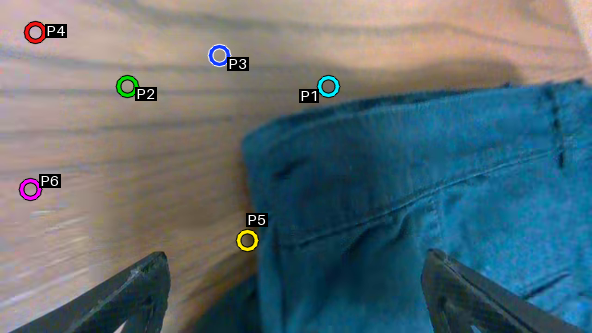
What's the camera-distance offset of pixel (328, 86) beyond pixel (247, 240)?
About 3.2cm
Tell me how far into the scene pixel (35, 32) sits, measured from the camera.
About 12.9cm
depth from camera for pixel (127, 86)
About 13.8cm
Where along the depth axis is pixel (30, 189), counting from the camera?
About 11.8cm
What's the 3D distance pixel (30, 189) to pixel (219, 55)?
About 10.1cm
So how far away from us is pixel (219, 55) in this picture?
About 15.6cm
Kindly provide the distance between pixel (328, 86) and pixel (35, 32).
About 14.1cm
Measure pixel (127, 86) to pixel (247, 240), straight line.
About 9.1cm
